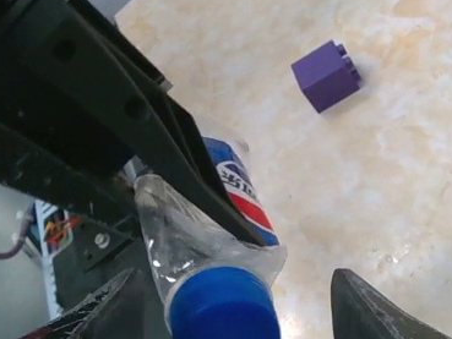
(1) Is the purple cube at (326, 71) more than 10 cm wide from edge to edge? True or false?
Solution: false
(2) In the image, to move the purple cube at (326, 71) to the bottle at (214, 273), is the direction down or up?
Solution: down
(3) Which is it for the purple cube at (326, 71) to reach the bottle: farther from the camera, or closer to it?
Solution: closer
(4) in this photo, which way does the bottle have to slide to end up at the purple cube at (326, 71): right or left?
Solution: right
